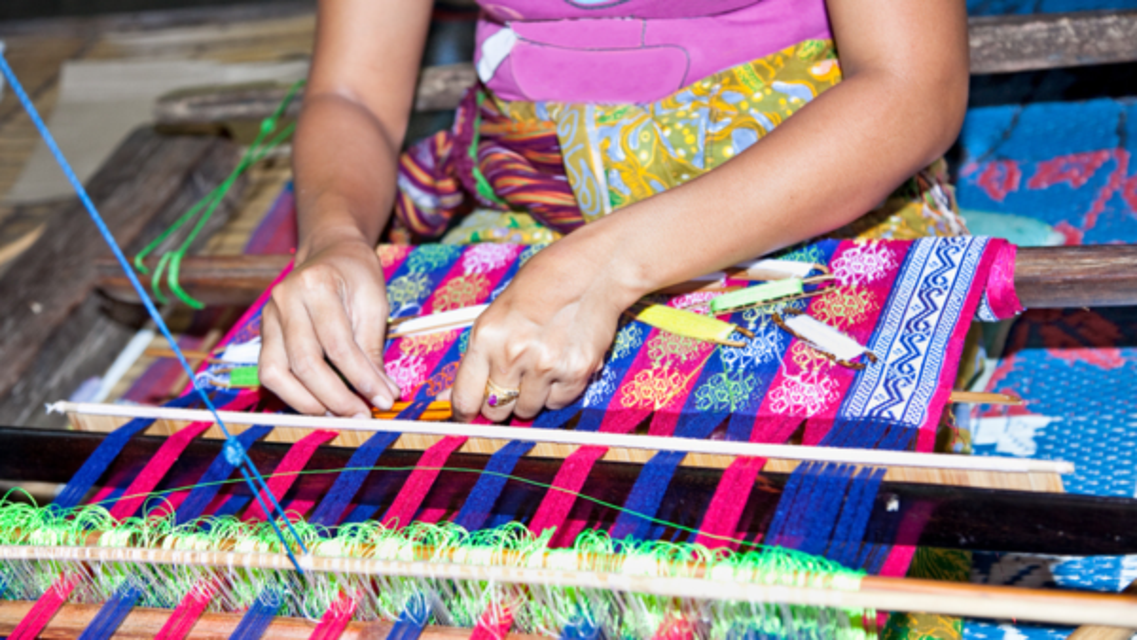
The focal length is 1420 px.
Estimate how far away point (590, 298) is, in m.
0.87
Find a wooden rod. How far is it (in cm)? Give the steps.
Location: (586, 440)
Edges: (48, 409), (1071, 470)
Size in the image = √((1071 - 48)² + (470 - 409)²) = 1025 px
True size ≈ 59.0 cm
Distance from the camera = focal length × true size / size in the image = 1420 × 59.0 / 1025 = 81.7 cm
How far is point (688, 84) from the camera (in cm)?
102.9
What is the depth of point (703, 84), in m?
1.02
